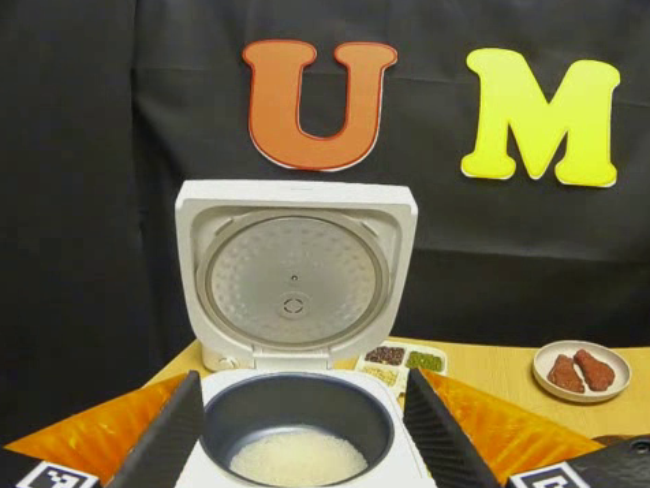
please estimate depth for the point at (26, 401)

The point at (26, 401) is at a depth of 0.736m.

please estimate depth for the point at (275, 227)

The point at (275, 227) is at a depth of 0.411m.

please estimate depth for the point at (350, 233)

The point at (350, 233) is at a depth of 0.421m.

please estimate depth for the point at (482, 181)

The point at (482, 181) is at a depth of 0.835m.

